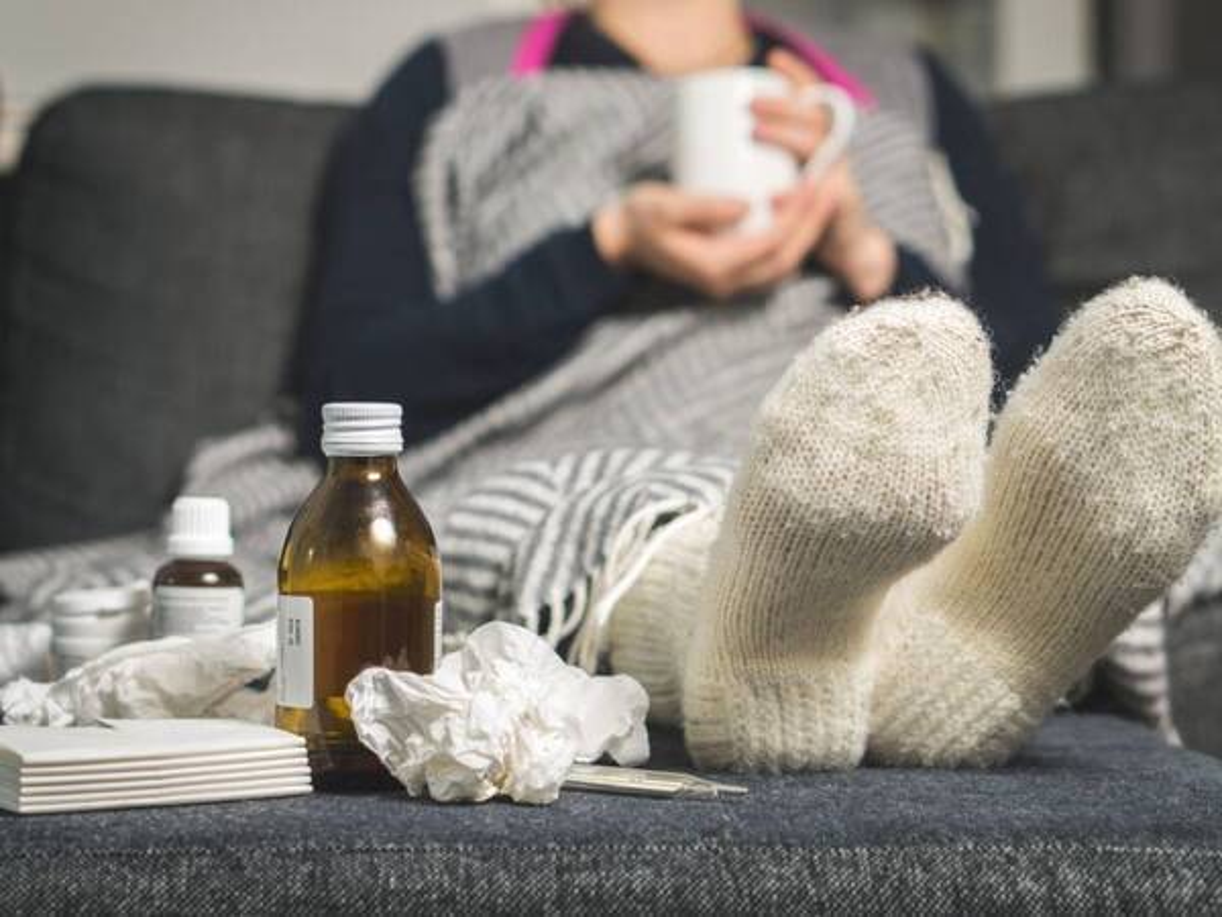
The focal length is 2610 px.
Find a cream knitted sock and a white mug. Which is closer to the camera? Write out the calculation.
Cream knitted sock: at (834, 532), depth: about 109.4 cm
White mug: at (736, 143), depth: about 172.3 cm
Compare the depths: 109.4 < 172.3
Answer: cream knitted sock
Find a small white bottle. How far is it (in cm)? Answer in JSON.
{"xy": [198, 573], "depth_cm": 124.2}
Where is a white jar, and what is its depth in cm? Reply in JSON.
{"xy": [96, 622], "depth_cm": 126.9}
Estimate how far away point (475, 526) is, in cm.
132.2
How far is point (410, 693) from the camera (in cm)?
107.2
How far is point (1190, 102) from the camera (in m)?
2.135
